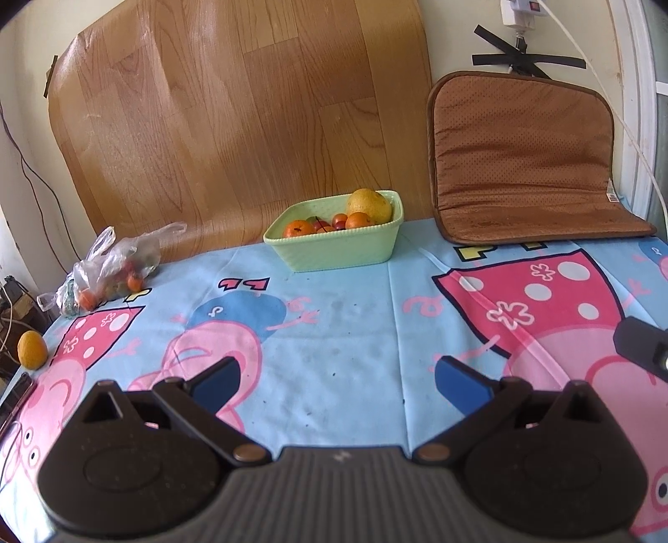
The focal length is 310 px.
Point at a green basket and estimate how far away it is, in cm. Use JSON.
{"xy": [365, 246], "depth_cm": 35.1}
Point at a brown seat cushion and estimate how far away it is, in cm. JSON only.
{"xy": [520, 151], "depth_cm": 40.7}
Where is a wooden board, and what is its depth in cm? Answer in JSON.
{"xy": [214, 115], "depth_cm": 41.7}
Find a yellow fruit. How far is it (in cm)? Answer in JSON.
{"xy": [365, 200], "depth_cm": 42.1}
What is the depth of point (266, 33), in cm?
33.5
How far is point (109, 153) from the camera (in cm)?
45.2
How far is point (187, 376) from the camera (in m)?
0.265
